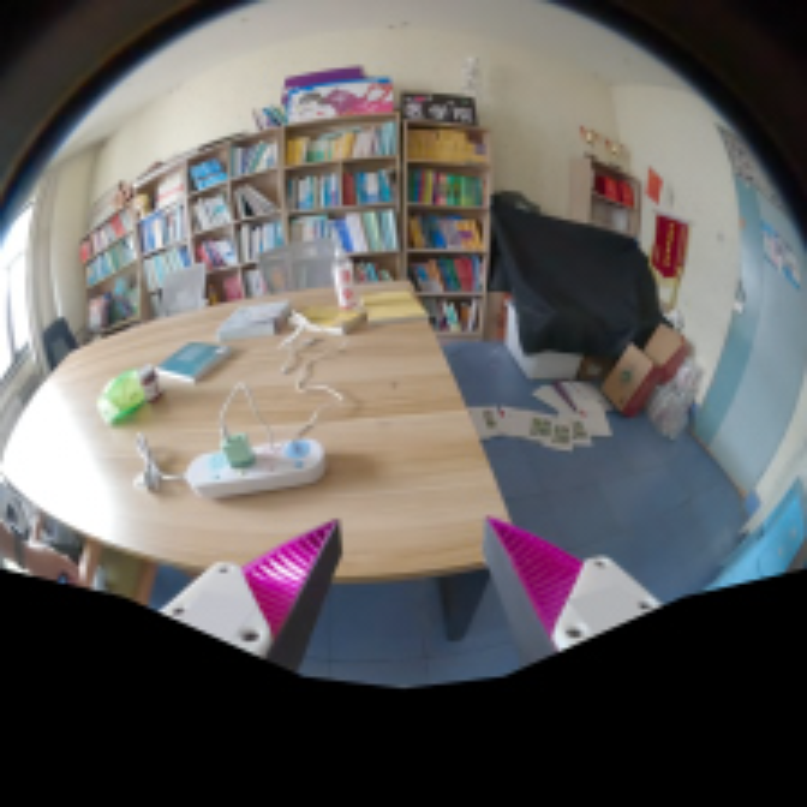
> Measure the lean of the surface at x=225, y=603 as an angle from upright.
56°.
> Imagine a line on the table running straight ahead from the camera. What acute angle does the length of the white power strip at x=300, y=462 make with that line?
73°.
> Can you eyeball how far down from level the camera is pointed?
37°.
